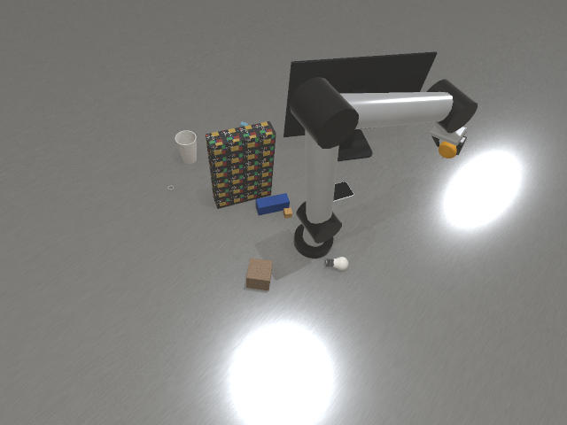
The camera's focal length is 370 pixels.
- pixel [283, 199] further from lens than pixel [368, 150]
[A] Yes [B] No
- [B]
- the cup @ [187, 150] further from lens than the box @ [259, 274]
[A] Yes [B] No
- [A]
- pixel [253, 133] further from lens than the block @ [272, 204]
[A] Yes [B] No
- [B]
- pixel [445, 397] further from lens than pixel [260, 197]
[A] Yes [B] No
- [B]
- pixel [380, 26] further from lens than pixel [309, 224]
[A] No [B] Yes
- [B]
